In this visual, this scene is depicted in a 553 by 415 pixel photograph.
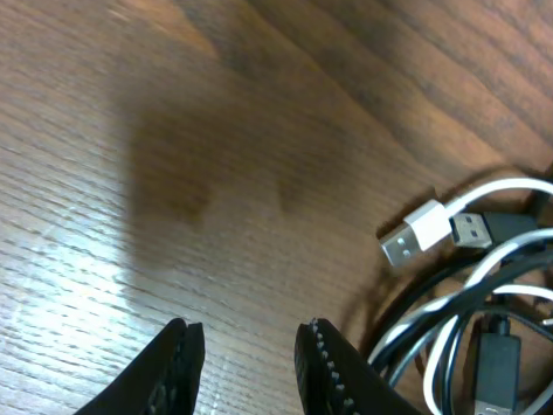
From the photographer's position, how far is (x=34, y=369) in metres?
0.122

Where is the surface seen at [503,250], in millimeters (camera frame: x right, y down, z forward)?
(80, 15, 138)

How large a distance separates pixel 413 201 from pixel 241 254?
6.8cm

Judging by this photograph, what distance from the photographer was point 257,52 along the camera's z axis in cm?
12.4

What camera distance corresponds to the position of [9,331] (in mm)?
118

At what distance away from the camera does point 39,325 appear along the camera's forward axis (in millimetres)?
120

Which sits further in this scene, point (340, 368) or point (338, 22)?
point (338, 22)

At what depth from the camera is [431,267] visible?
0.503 ft

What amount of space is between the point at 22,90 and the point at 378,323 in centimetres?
14.8

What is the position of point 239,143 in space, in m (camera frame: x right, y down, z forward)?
(-0.013, -0.022, 0.127)

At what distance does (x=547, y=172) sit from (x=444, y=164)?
47mm

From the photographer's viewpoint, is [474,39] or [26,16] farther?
[474,39]

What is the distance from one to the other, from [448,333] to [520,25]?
116mm

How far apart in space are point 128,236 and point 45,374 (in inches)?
2.20

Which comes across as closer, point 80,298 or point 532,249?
point 80,298

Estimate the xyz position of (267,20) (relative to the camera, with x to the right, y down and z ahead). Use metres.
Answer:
(-0.003, -0.061, 0.123)

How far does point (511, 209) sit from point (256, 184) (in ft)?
0.344

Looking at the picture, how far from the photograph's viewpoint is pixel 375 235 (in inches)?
5.71

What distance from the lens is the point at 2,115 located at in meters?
0.108

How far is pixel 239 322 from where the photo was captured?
0.451 ft

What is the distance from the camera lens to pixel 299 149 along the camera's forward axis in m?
0.132

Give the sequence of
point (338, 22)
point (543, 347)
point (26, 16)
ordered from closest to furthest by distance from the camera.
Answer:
point (26, 16)
point (338, 22)
point (543, 347)

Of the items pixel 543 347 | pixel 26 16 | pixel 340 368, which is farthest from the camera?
pixel 543 347
